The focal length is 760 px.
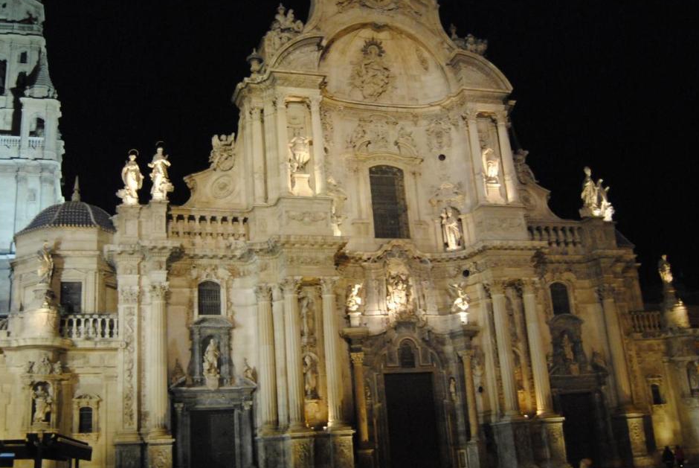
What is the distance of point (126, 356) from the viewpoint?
23.9 meters

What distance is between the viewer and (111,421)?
2441cm

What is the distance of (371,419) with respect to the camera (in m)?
26.1

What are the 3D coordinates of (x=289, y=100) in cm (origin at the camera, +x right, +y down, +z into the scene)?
(-216, -483, 2733)

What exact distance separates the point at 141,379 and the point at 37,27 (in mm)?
43638

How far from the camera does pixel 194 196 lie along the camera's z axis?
88.5 ft

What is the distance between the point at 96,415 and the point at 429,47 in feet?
60.6

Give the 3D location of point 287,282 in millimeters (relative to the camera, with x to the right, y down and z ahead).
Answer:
(-2032, 1576, 24855)

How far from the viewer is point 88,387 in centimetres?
2463

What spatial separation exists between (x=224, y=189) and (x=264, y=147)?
6.94 ft

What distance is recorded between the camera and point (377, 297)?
90.3 feet

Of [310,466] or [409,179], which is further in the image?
[409,179]

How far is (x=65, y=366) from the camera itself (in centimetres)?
2446

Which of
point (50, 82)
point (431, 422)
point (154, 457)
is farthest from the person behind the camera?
point (50, 82)

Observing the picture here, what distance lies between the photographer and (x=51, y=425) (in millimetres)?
23371

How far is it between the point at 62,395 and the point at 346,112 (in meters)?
14.4

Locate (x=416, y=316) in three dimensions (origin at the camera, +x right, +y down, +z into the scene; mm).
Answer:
(2387, 2938, 27456)

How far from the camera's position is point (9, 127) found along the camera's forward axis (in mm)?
53452

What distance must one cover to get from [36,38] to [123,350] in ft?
136

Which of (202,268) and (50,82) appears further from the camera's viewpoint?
(50,82)

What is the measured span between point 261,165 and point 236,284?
4.38m

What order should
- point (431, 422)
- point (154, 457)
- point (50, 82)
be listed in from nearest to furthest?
point (154, 457) < point (431, 422) < point (50, 82)

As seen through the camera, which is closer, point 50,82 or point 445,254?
point 445,254
